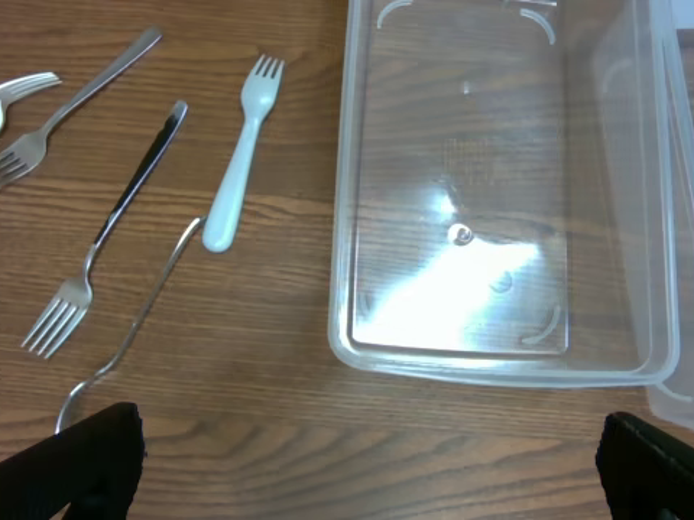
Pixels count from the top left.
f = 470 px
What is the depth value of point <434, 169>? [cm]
35.6 centimetres
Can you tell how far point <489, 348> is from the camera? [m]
0.330 metres
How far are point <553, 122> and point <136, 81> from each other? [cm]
32.6 centimetres
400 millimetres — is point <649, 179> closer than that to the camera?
yep
